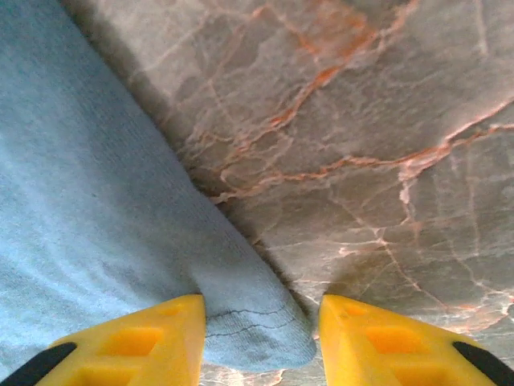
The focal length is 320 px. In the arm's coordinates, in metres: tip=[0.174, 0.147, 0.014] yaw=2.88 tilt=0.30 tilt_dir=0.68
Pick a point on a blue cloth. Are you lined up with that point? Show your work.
Blue cloth: at (109, 233)
Where the gripper would land: (261, 308)
Error right in the image ≈ -0.036 m
Error up in the image ≈ 0.031 m
Image right, in the arm's axes = (cos(yaw), sin(yaw)) = (cos(2.88), sin(2.88)) = (-0.966, 0.259)
Image up, in the arm's axes = (-sin(yaw), cos(yaw)) = (-0.259, -0.966)
Move = error right × image right + error up × image up = -0.036 × (-0.966, 0.259) + 0.031 × (-0.259, -0.966) = (0.027, -0.039) m
Target = tip + move = (0.174, 0.147) + (0.027, -0.039) = (0.201, 0.108) m
Length of the move = √(0.027² + (-0.039)²) = 0.047 m
Lined up (within 0.02 m)? 0.047 ≥ 0.02, so no
